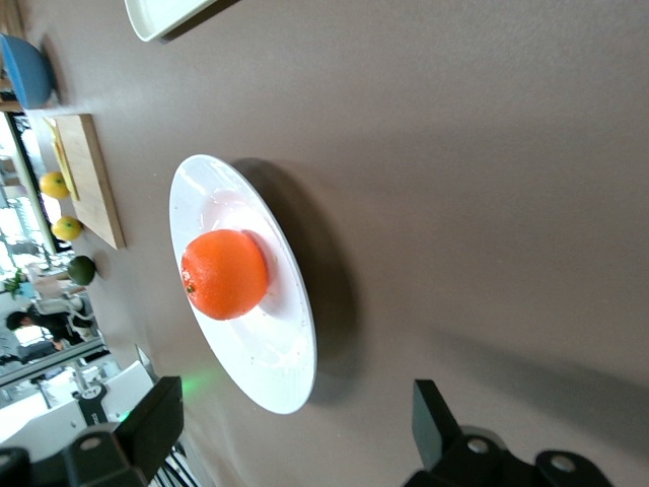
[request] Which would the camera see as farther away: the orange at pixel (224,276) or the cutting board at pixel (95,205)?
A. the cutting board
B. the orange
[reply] A.
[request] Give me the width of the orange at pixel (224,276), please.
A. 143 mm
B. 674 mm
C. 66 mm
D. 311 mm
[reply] C.
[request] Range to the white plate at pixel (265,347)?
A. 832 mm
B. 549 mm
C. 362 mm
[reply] C.
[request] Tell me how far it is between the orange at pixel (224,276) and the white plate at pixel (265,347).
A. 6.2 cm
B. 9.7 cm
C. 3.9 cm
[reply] B.
